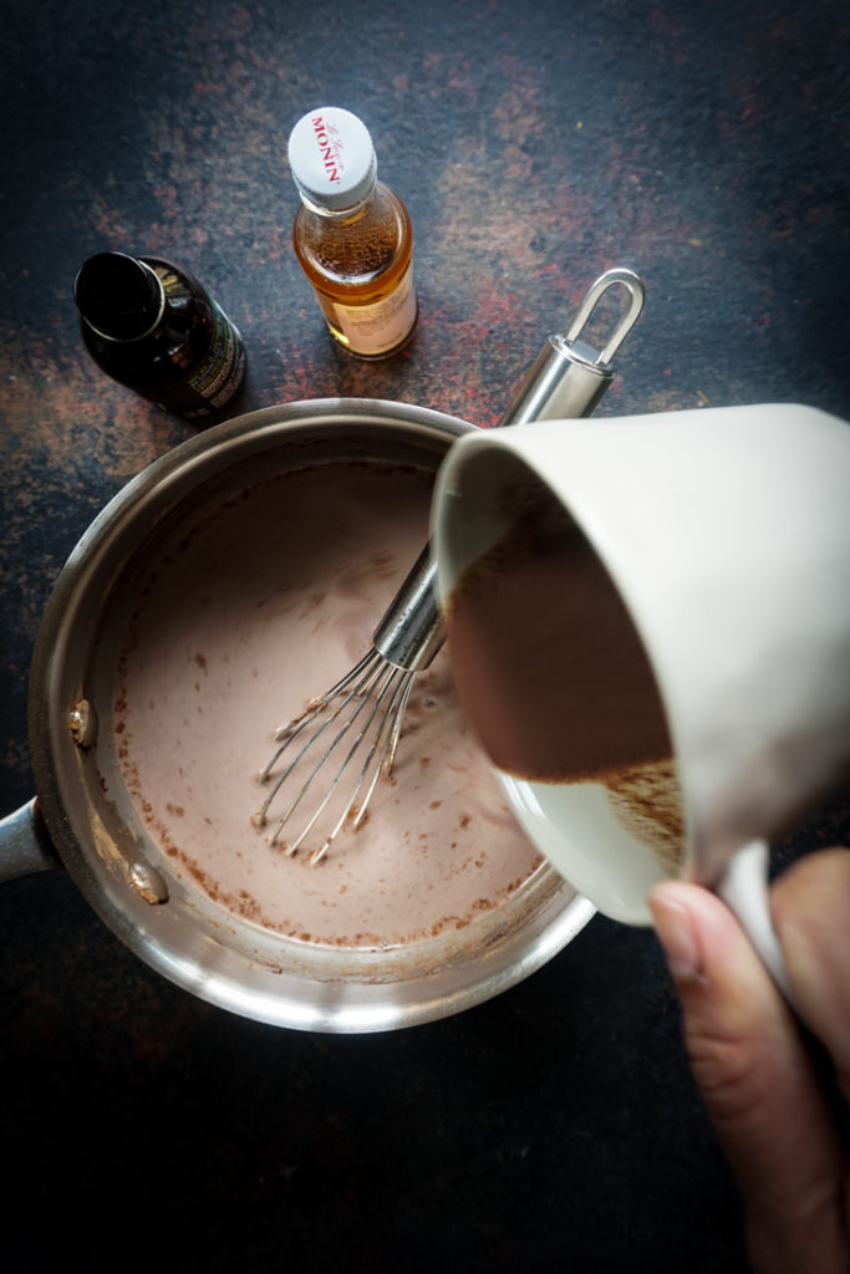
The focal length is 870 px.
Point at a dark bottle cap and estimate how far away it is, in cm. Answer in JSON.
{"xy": [118, 296], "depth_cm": 24.8}
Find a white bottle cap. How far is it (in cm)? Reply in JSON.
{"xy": [332, 158], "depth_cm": 22.6}
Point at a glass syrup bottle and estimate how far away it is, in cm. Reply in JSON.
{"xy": [352, 234], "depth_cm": 25.7}
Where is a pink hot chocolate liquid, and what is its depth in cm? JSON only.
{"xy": [263, 674], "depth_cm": 29.6}
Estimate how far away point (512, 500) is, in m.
0.209
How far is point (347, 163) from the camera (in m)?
0.226
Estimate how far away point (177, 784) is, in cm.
28.5
